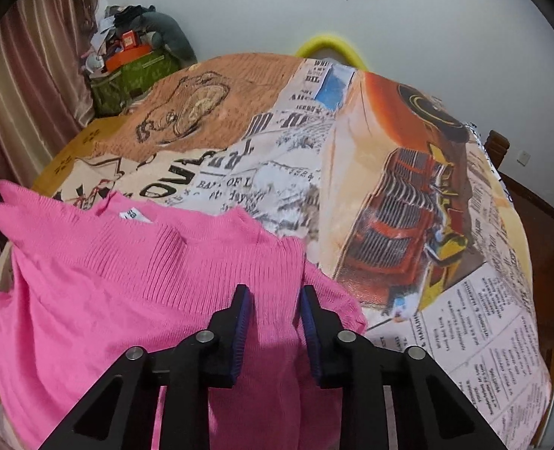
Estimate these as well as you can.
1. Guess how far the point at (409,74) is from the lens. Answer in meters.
0.832m.
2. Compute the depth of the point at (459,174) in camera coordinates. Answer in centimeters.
23.2cm.
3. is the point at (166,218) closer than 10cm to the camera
No.
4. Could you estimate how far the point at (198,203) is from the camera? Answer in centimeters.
18.9cm.
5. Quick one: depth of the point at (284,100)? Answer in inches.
13.5in.
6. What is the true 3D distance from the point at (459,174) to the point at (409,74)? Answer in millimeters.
1000mm.
